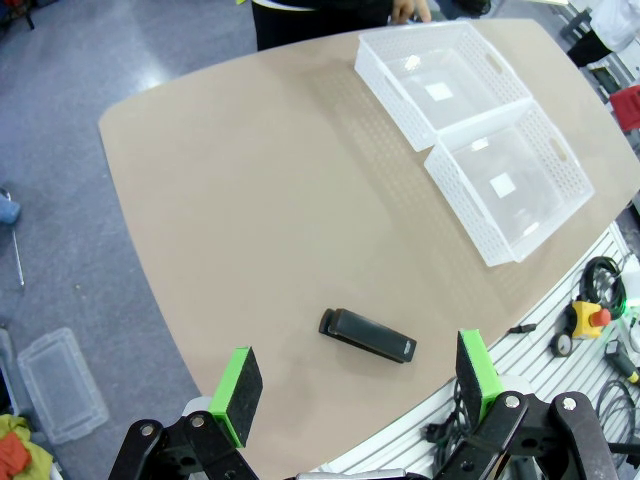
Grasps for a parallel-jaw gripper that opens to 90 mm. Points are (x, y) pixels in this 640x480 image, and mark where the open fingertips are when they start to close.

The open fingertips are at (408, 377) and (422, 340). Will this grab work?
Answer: No

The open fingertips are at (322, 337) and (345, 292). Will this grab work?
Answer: No

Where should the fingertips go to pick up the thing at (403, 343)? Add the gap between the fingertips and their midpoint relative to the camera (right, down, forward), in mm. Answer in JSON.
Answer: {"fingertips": [[360, 357], [375, 318]], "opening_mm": 54, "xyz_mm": [59, 114, 439]}

